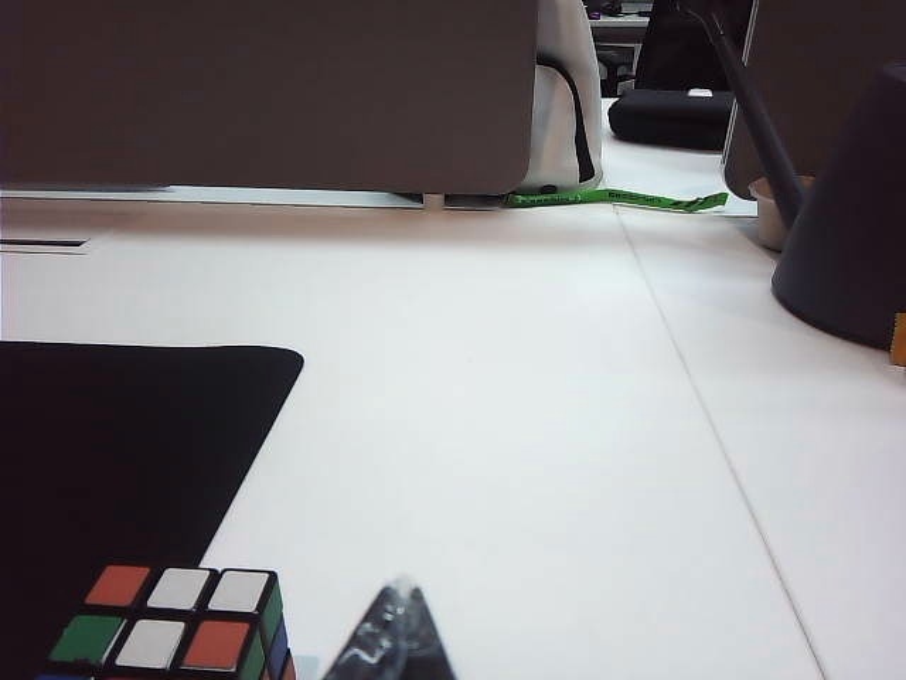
fingertip-to-cube lateral offset (metres; count right as positive) = -0.08
the cube forward offset from the gripper tips along the approach axis (metres) = 0.05
Aim at the cube image vertical direction = down
